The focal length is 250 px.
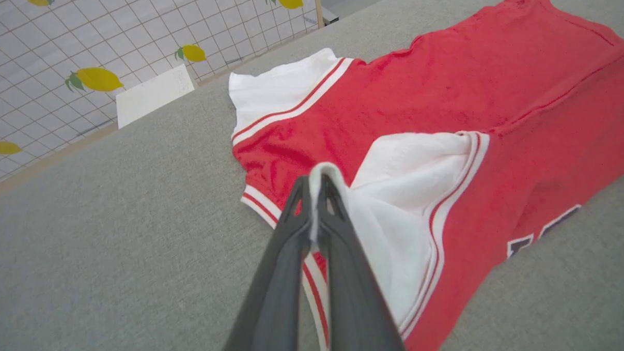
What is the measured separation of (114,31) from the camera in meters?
0.571

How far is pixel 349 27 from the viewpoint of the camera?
337mm

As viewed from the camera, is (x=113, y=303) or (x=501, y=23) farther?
(x=501, y=23)

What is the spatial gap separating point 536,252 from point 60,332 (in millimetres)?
366

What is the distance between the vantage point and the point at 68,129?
2.228 feet

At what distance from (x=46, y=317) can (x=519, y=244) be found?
0.375m

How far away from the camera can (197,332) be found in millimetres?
175

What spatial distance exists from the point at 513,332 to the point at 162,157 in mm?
325

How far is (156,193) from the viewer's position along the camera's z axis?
235 millimetres

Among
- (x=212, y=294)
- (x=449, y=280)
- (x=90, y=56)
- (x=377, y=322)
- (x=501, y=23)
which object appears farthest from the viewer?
(x=90, y=56)

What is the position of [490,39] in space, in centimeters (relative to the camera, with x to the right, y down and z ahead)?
(20.0, -15.2, 27.2)

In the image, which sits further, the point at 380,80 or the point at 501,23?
the point at 501,23

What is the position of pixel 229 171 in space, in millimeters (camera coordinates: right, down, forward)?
(-78, -4, 234)

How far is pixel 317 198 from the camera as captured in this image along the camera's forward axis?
88 millimetres

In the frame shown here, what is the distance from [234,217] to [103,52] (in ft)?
2.265

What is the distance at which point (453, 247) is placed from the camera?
6.70 inches

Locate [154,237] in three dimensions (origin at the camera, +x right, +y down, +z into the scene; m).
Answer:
(-0.136, 0.054, 0.213)

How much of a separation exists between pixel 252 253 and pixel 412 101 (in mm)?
199

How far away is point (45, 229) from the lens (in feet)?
0.778

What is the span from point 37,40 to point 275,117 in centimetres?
68.5

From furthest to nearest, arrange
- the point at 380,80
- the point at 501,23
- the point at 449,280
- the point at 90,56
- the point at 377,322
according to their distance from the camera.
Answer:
the point at 90,56
the point at 501,23
the point at 380,80
the point at 449,280
the point at 377,322

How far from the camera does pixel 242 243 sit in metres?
0.200

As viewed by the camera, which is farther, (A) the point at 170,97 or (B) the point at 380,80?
(A) the point at 170,97
